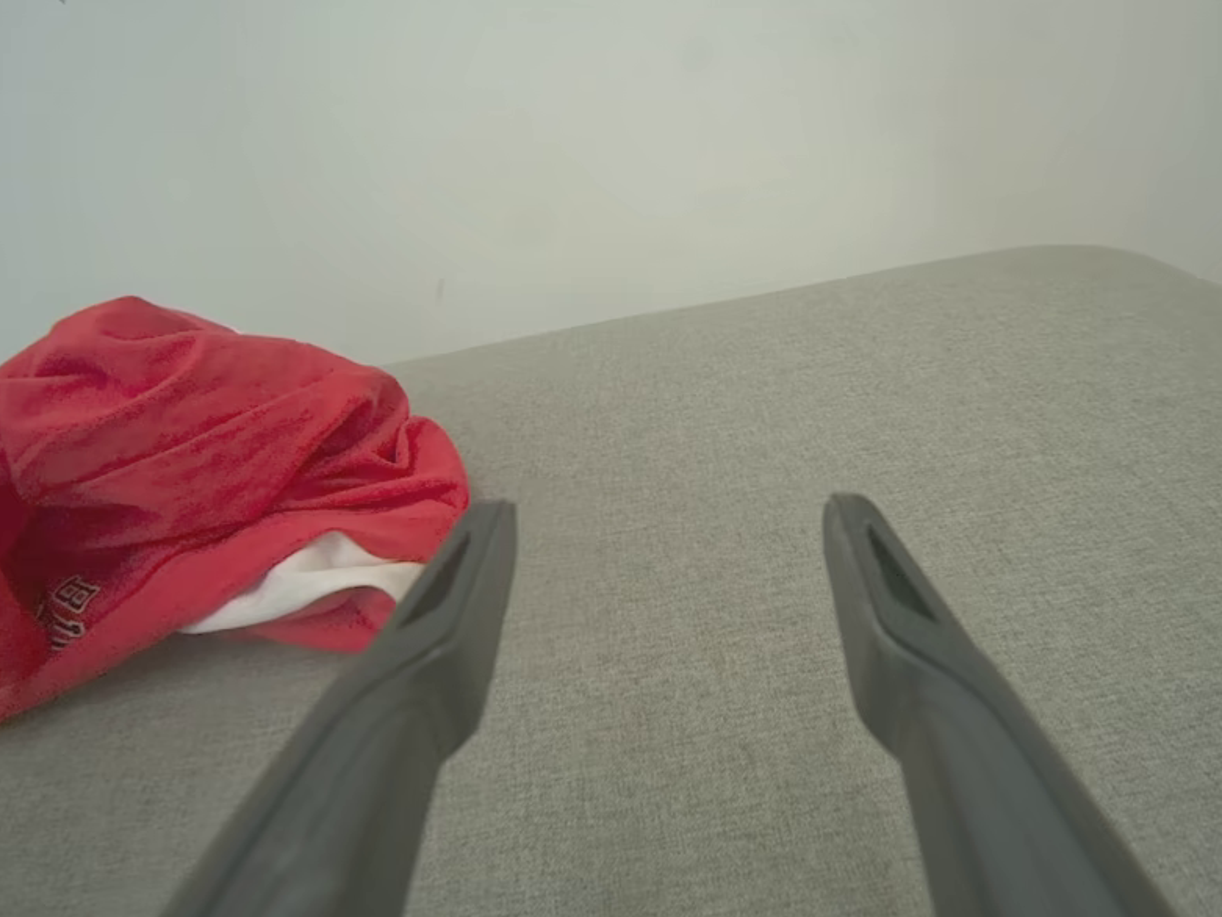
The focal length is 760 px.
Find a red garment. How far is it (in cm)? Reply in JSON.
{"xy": [165, 446], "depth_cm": 21.7}
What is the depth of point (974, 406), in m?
0.314
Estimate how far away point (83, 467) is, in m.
0.210
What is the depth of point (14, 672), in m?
0.220
